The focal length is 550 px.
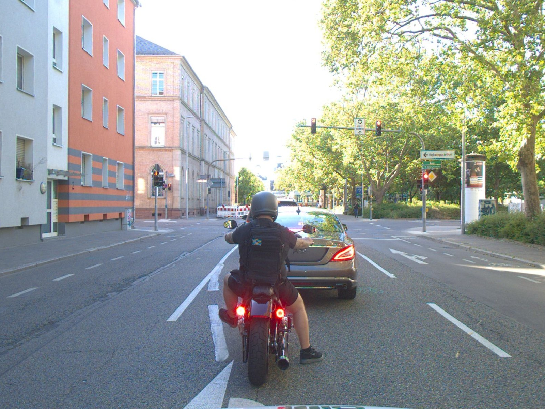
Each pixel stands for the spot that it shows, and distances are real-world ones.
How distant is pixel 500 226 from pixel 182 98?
113ft

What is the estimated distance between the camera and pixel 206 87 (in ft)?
198

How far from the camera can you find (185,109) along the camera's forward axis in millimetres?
51539

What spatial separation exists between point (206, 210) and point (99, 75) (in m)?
37.5

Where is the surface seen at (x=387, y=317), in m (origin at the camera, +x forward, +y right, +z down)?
(7.47, 1.57, 1.47)

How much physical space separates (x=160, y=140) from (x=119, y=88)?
84.9 ft

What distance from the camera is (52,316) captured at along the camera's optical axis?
7.74 m

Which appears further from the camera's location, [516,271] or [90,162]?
[90,162]

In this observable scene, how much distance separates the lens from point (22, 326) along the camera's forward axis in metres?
7.20

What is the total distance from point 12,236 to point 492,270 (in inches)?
567

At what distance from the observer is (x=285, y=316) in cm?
450

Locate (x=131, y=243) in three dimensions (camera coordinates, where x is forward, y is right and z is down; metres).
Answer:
(21.78, -5.53, 1.46)

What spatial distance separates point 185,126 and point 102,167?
85.7ft

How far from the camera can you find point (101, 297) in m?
9.45

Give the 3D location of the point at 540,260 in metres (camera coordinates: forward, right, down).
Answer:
(14.92, 7.37, 1.48)

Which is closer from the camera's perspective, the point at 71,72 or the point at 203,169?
the point at 71,72

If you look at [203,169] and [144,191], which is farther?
[203,169]

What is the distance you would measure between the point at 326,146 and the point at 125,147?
4246 cm

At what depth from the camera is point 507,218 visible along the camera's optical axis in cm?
2290

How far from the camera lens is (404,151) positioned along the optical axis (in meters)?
63.1

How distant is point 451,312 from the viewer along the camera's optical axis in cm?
782

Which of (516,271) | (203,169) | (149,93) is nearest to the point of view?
(516,271)

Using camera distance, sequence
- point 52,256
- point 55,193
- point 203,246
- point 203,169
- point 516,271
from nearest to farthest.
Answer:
point 516,271 → point 52,256 → point 203,246 → point 55,193 → point 203,169
